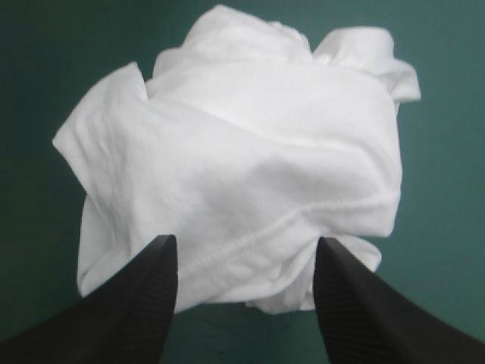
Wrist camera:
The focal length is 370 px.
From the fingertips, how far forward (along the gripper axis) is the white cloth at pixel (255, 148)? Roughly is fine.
That'd be 5 cm.
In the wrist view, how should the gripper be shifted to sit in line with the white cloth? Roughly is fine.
0 cm to the right and 2 cm up.
